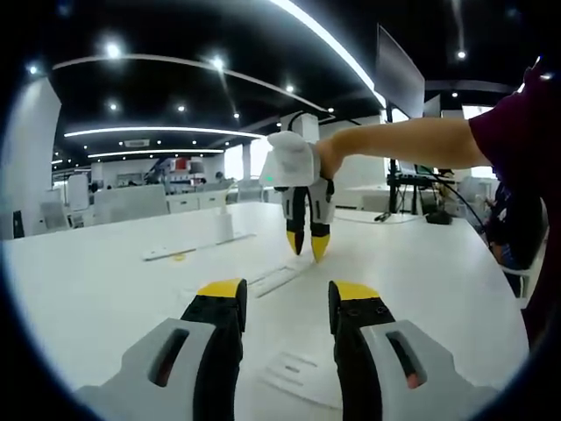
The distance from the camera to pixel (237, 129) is 5492 mm.
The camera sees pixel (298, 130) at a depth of 5108 mm.
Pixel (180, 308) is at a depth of 188 mm.
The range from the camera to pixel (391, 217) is 608 mm.
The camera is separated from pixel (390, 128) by 224 mm.
